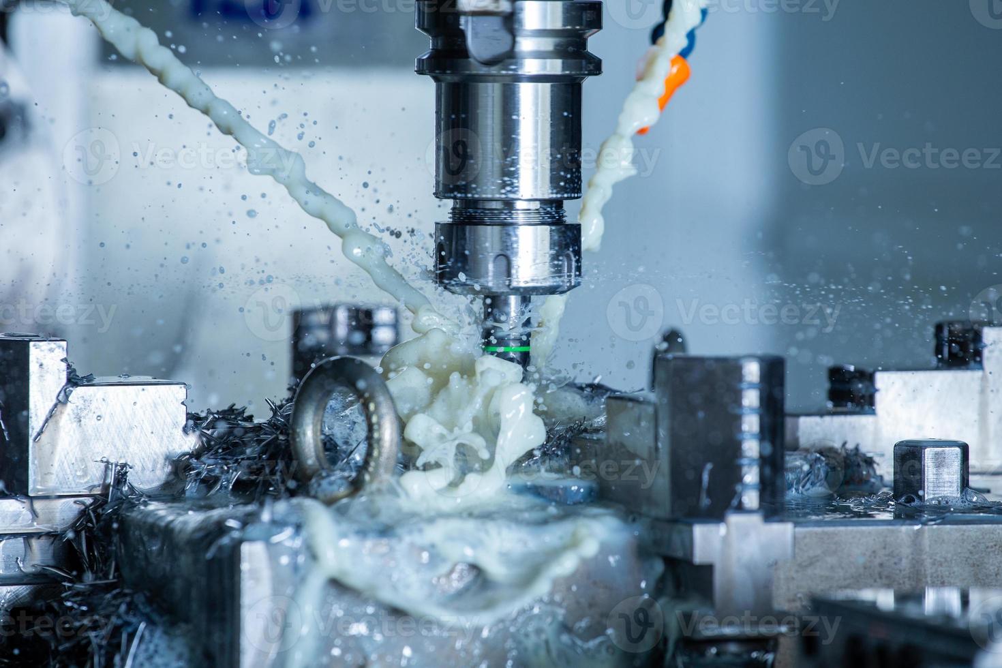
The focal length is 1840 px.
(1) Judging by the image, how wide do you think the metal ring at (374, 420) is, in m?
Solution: Somewhere near 0.043 m.
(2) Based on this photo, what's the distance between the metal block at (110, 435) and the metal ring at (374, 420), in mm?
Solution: 130 mm
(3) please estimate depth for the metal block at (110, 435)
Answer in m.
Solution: 0.671 m or so.
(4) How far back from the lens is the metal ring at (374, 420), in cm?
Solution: Roughly 59.1 cm.
